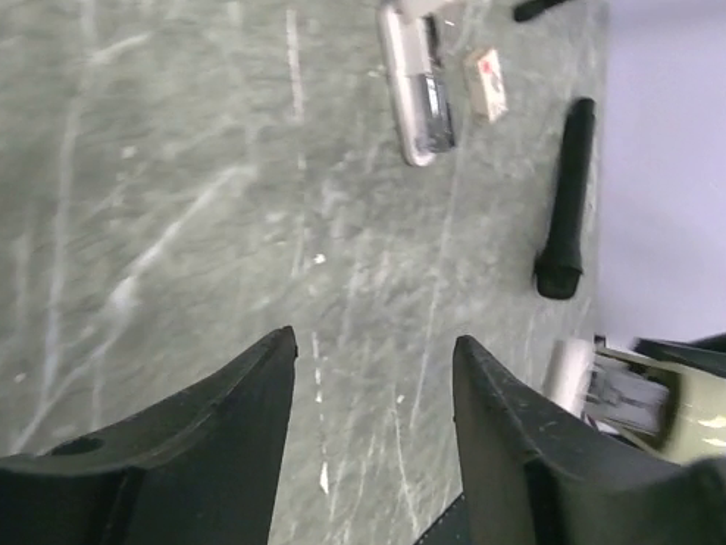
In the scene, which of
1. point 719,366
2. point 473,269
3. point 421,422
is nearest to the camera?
point 719,366

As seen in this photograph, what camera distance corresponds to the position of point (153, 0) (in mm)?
241

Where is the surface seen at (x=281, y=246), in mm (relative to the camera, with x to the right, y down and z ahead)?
(-43, -14, 313)

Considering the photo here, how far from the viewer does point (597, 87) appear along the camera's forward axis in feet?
2.385

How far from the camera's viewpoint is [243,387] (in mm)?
104

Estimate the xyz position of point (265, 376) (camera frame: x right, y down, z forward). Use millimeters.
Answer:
(-19, 21, 116)

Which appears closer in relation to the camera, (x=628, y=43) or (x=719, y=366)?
(x=719, y=366)

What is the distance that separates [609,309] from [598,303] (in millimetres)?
30

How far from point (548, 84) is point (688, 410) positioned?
502mm

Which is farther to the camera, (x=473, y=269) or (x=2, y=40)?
(x=473, y=269)

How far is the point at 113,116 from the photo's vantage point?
0.765 feet

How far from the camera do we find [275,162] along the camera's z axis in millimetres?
303

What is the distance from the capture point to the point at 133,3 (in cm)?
23.4

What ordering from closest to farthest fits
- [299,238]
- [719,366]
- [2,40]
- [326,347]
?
[719,366]
[2,40]
[299,238]
[326,347]

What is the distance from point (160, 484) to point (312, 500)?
1.022 feet

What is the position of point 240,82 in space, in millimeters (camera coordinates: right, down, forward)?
(-59, -91, 280)

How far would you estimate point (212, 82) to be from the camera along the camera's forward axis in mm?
267

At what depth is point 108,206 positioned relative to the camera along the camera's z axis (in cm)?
23.5

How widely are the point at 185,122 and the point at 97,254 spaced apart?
70mm

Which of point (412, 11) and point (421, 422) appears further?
point (421, 422)

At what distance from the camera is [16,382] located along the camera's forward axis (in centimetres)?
21.5

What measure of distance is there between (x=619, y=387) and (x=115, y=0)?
0.231m

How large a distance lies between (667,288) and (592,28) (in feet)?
1.234
